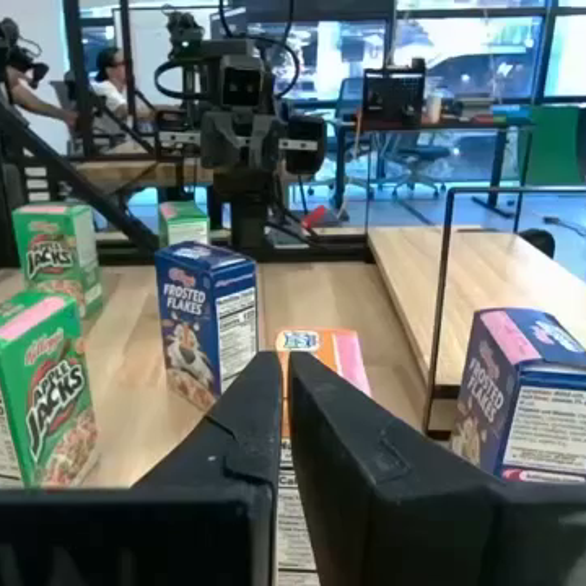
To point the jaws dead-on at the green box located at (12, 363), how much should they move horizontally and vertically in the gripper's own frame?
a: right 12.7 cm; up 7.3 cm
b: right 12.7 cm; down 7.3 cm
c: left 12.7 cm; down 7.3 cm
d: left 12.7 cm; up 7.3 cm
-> c
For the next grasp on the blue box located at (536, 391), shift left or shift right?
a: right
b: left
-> a
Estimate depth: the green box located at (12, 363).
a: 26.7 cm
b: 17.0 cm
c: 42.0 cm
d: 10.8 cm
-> a
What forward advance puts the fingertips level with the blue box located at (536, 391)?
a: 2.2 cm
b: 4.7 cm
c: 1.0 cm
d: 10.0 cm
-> d
